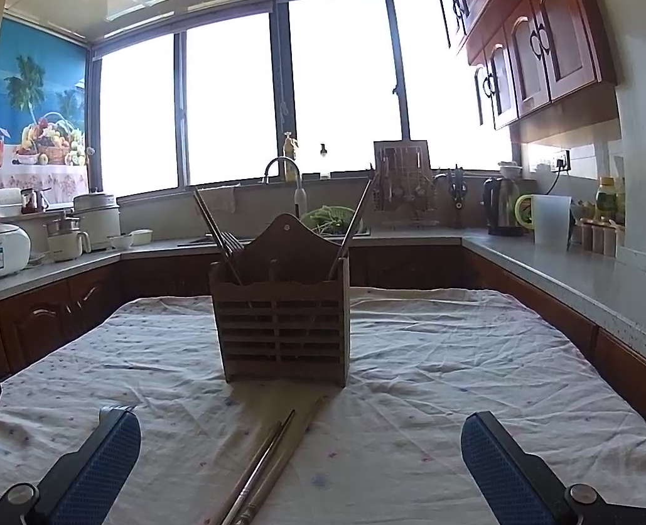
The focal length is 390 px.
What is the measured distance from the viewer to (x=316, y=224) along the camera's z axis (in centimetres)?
173.4

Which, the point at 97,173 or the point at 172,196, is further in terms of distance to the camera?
the point at 97,173

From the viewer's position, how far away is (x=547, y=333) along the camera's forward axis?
49.4 cm

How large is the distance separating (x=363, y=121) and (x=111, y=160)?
1654 mm

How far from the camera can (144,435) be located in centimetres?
30.5

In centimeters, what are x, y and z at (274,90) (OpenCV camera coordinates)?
(-26.7, -101.4, 209.7)

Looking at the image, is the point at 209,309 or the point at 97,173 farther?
the point at 97,173

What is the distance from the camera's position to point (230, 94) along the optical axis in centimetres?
214.8

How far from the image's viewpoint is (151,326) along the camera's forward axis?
2.094 ft

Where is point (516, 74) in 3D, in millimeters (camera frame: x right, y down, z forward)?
(750, -739, 1235)

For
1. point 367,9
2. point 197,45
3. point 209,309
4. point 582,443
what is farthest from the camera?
point 197,45

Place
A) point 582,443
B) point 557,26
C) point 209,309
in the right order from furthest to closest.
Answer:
point 557,26 > point 209,309 > point 582,443

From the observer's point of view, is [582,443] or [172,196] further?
[172,196]

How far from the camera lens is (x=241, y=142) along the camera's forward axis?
218.0cm

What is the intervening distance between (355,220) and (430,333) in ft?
0.728

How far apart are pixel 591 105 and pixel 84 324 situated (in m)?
1.960

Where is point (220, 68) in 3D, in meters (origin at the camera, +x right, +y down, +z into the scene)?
(-0.613, -1.216, 2.129)

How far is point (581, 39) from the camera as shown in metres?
0.733

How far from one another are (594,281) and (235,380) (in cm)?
65.2

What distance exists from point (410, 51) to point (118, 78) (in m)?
1.899

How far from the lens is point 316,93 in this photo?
2.080 metres

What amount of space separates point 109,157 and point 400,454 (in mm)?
2646

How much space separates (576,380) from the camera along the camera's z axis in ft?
1.145
